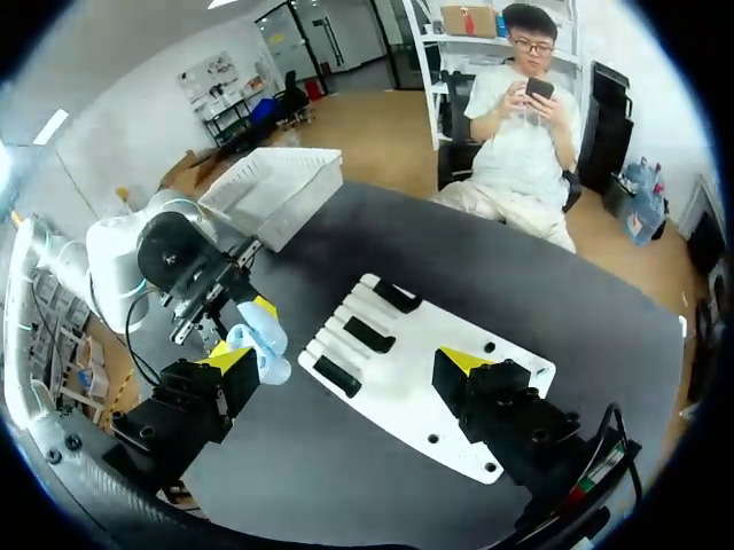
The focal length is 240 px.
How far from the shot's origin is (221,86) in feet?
9.244

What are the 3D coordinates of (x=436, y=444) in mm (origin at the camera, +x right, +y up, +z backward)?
(89, -191, -199)

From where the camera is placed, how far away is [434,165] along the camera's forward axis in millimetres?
1654

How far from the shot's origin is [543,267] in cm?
27.9

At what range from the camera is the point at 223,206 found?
59.1 centimetres

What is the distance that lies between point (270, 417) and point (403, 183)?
162.7 cm

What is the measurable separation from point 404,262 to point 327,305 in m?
0.128

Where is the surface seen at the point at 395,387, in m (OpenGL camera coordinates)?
(0.047, -0.138, -0.250)

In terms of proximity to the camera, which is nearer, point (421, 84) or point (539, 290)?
point (539, 290)

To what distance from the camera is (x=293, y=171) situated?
590mm

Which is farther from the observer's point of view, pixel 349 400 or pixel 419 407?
pixel 349 400

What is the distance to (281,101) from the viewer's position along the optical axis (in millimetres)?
2757

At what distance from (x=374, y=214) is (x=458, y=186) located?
1.345 feet

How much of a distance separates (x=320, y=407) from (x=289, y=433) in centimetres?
5.8

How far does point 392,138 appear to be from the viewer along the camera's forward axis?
2046mm

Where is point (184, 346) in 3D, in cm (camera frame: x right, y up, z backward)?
(-32.8, -15.4, -36.9)

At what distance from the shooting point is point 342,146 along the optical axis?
217.8cm

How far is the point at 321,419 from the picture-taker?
0.252 metres

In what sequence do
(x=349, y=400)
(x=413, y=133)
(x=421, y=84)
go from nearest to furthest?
1. (x=349, y=400)
2. (x=413, y=133)
3. (x=421, y=84)

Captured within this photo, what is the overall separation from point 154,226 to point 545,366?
42.6 centimetres

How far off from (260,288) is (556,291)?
0.471 m

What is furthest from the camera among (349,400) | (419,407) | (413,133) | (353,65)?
(353,65)

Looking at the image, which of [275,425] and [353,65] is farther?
[353,65]
